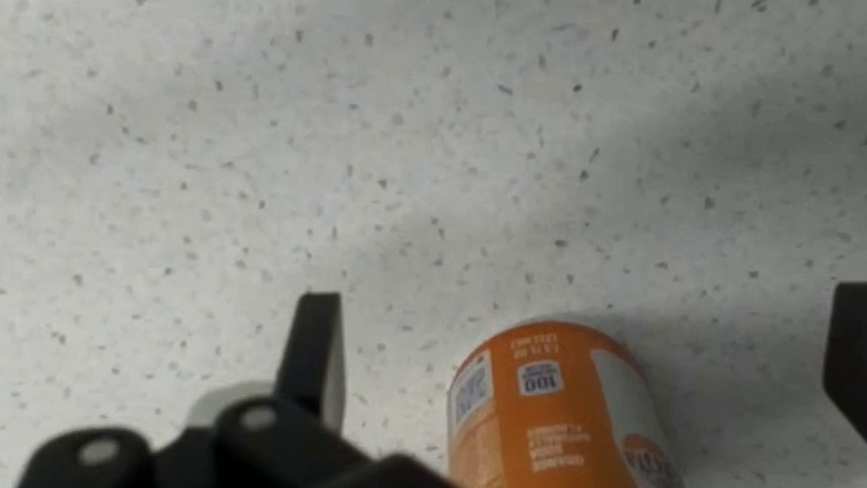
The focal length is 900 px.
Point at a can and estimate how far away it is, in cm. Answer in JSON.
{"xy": [558, 457], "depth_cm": 19.6}
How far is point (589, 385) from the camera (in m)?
0.220
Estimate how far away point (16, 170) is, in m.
0.231
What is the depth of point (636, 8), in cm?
21.2
